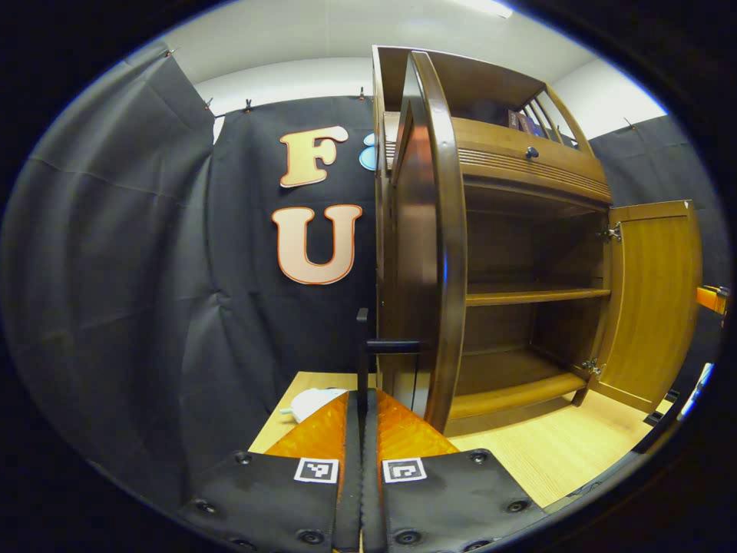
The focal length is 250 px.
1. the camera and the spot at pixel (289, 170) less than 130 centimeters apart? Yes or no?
yes
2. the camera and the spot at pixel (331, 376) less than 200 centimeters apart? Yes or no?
yes
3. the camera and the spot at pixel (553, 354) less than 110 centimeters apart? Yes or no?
yes
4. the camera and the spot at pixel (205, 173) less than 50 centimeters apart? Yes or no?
no
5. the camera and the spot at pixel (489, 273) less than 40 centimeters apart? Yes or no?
no
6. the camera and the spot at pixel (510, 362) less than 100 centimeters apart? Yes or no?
yes
